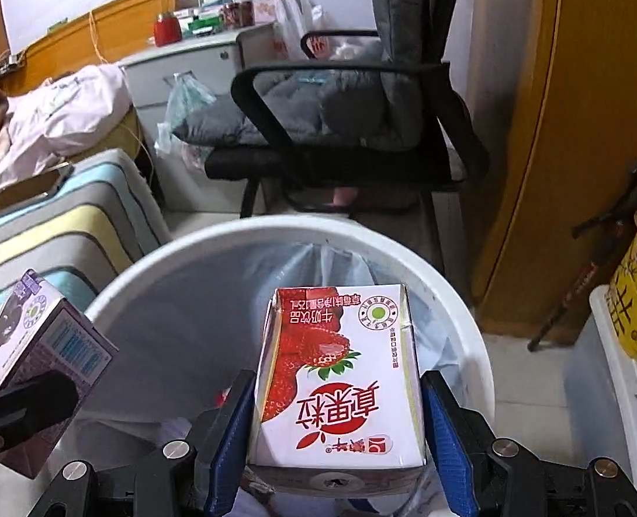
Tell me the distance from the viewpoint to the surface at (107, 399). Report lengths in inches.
7.3

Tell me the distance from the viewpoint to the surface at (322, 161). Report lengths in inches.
21.9

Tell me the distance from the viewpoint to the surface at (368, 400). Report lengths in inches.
3.8

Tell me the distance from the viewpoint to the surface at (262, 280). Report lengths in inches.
10.2

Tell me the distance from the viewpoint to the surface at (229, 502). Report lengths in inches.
2.8

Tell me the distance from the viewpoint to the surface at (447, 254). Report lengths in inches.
36.6

